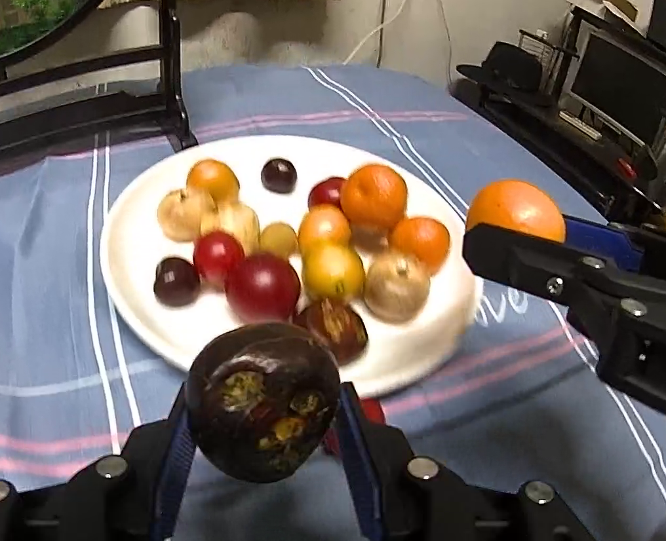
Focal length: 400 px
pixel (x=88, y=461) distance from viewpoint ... 15.3 cm
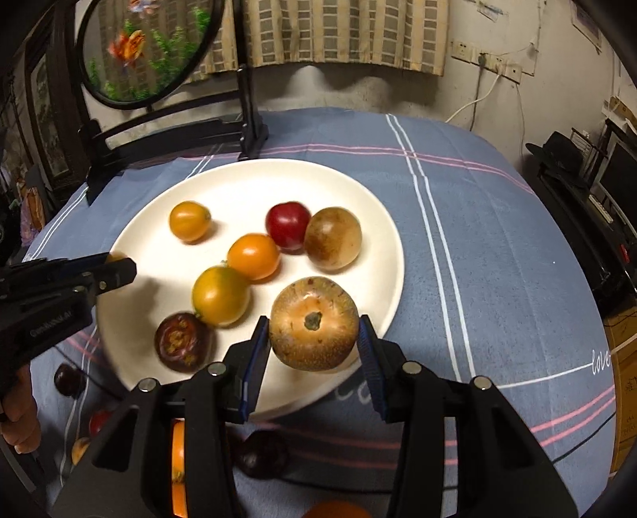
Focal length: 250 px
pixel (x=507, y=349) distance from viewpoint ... 12.9 cm
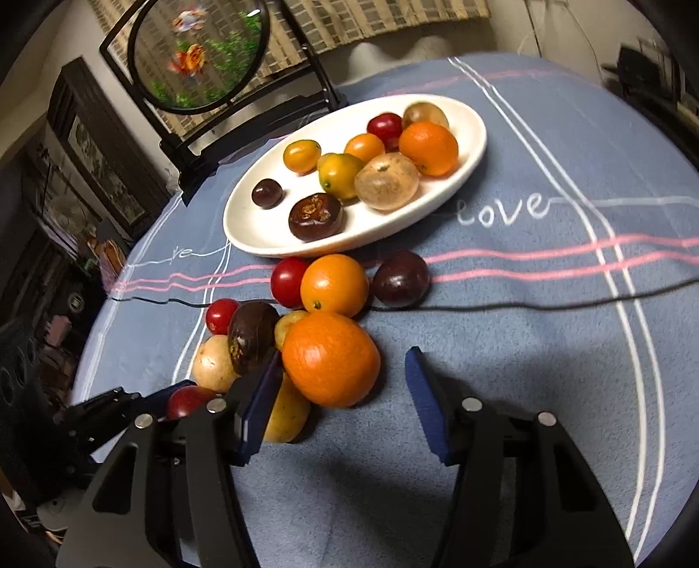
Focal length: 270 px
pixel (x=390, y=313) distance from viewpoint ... 14.4 cm
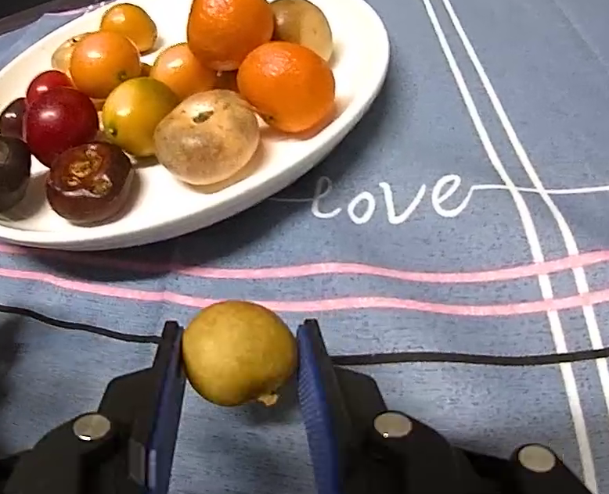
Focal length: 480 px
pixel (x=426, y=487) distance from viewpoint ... 6.7 cm
